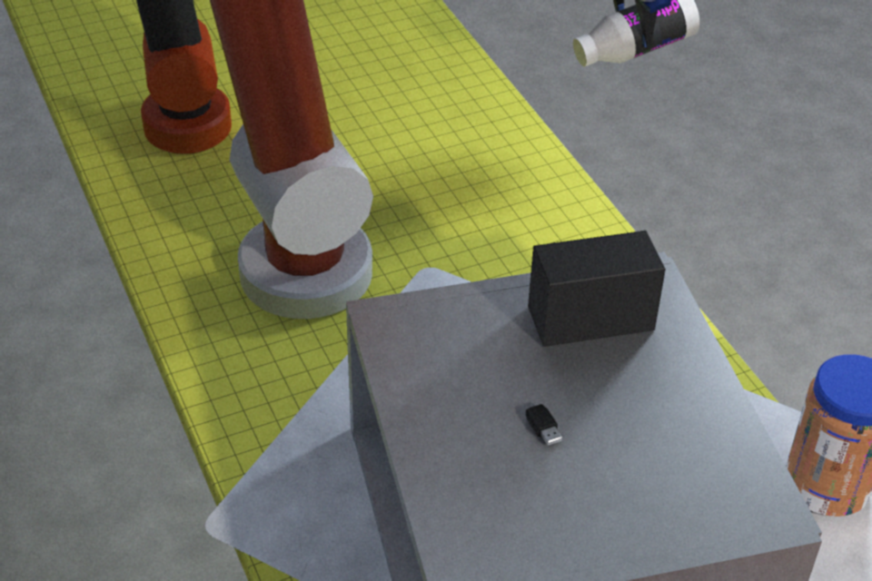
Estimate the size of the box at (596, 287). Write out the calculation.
Physical size ≈ 11.0 cm
Edge pixels: (529, 297), (663, 278)
Apparent size = √((663 - 529)² + (297 - 278)²) = 135 px
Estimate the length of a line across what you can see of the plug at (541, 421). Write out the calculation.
Physical size ≈ 3.4 cm
Edge pixels: (532, 406), (555, 442)
Apparent size = √((555 - 532)² + (442 - 406)²) = 43 px
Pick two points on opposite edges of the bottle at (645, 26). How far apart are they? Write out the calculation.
Physical size ≈ 13.1 cm
Edge pixels: (575, 54), (696, 7)
Apparent size = √((696 - 575)² + (54 - 7)²) = 130 px
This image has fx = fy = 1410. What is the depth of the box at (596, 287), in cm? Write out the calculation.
Depth = focal length · physical size / apparent size = 1410 · 11.0 / 135 = 114.9 cm
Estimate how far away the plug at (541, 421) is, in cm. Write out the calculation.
Depth = focal length · physical size / apparent size = 1410 · 3.4 / 43 = 111.5 cm
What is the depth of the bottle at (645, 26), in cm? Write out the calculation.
Depth = focal length · physical size / apparent size = 1410 · 13.1 / 130 = 142.1 cm
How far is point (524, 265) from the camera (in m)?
1.463
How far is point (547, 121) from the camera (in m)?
3.160
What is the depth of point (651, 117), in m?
3.177
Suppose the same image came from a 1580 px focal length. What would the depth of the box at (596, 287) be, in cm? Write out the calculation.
Depth = focal length · physical size / apparent size = 1580 · 11.0 / 135 = 128.7 cm
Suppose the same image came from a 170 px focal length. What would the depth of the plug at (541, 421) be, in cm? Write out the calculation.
Depth = focal length · physical size / apparent size = 170 · 3.4 / 43 = 13.4 cm
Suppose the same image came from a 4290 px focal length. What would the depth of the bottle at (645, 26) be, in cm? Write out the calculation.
Depth = focal length · physical size / apparent size = 4290 · 13.1 / 130 = 432.3 cm
